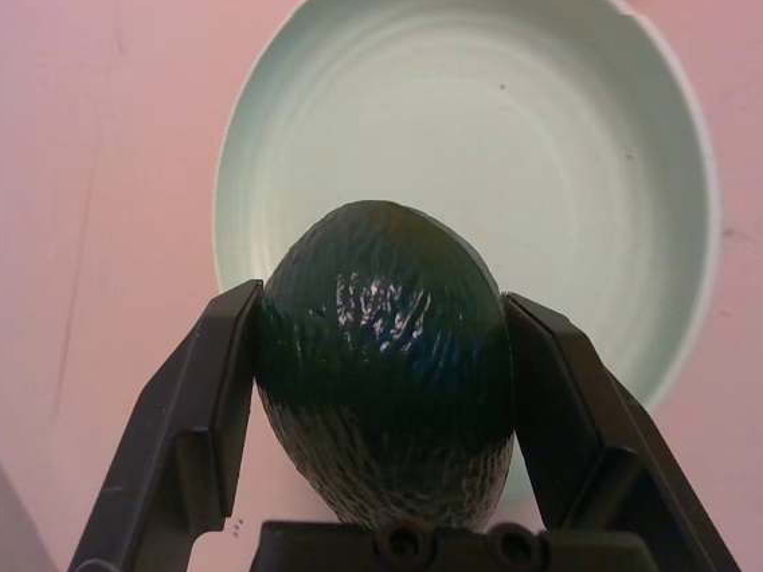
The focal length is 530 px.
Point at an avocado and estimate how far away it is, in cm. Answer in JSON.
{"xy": [386, 368], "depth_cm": 9.5}
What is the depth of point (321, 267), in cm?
10.3
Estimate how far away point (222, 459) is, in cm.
8.5
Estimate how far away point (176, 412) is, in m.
0.084
